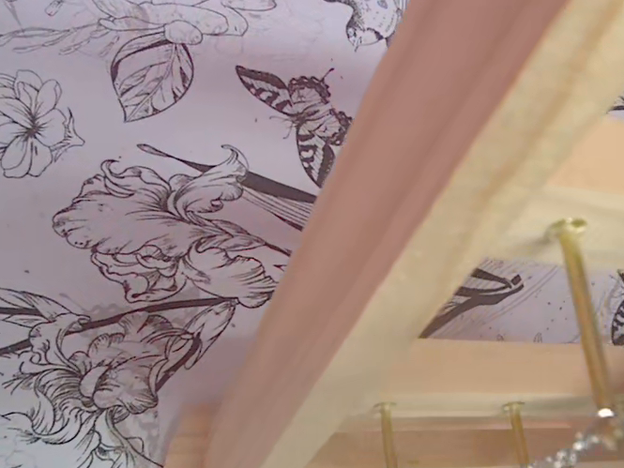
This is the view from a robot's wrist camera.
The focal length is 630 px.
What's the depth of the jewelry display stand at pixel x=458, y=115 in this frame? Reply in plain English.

The jewelry display stand at pixel x=458, y=115 lies at roughly 80 mm from the camera.

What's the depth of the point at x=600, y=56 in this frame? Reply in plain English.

The point at x=600, y=56 lies at roughly 62 mm from the camera.

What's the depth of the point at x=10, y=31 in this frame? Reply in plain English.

The point at x=10, y=31 lies at roughly 401 mm from the camera.

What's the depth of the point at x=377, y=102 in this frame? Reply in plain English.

The point at x=377, y=102 lies at roughly 109 mm from the camera.

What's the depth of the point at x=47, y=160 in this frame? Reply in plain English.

The point at x=47, y=160 lies at roughly 369 mm from the camera.

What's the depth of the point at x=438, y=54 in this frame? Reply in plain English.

The point at x=438, y=54 lies at roughly 88 mm from the camera.

